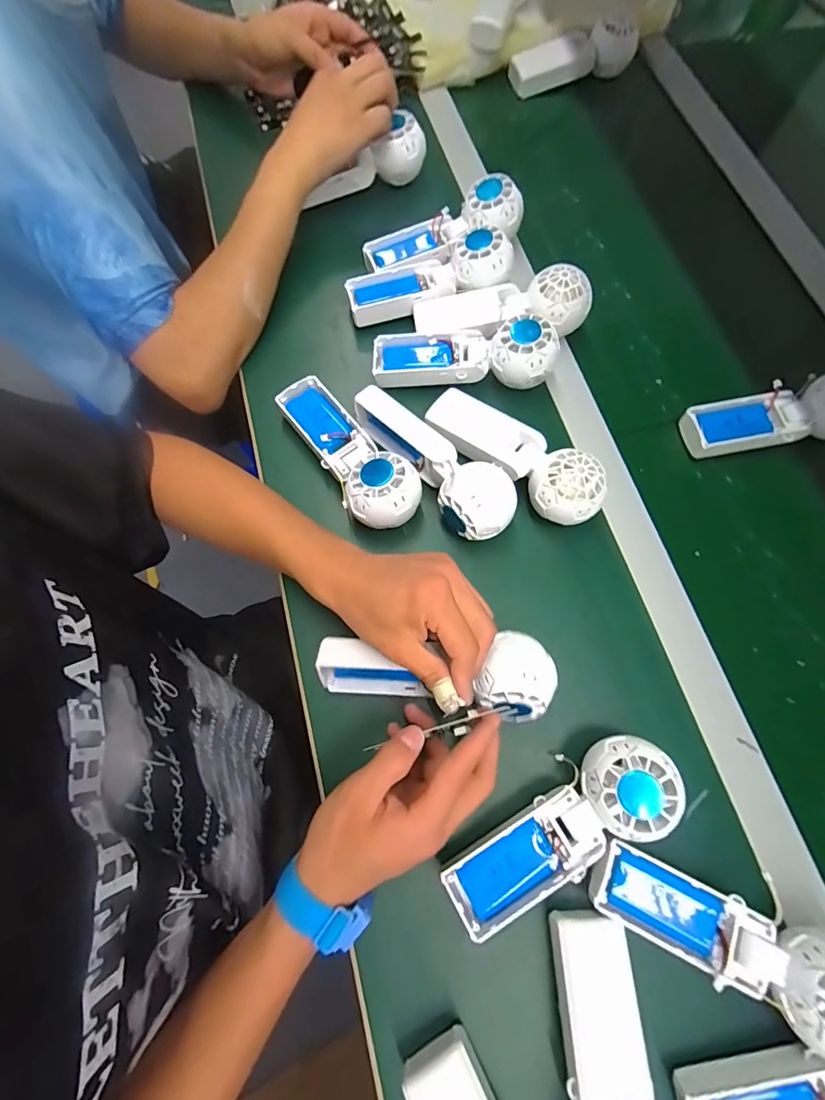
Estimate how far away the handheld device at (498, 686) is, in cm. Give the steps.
Opposite edges: (318, 648), (558, 684)
True size ~ 18.3 cm
Size in the image = sqrt((558 - 318)**2 + (684 - 648)**2) = 243 px
Focal length ~ 460 px
Distance from the camera = focal length * true size / size in the image = 460 * 18.3 / 243 = 34.6 cm
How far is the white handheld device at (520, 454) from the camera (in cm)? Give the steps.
Opposite edges: (424, 415), (603, 503)
True size ~ 17.7 cm
Size in the image = sqrt((603 - 424)**2 + (503 - 415)**2) = 199 px
Distance from the camera = focal length * true size / size in the image = 460 * 17.7 / 199 = 40.9 cm
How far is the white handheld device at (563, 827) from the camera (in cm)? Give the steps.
Opposite edges: (446, 891), (672, 760)
True size ~ 18.1 cm
Size in the image = sqrt((672 - 446)**2 + (891 - 760)**2) = 261 px
Distance from the camera = focal length * true size / size in the image = 460 * 18.1 / 261 = 31.9 cm
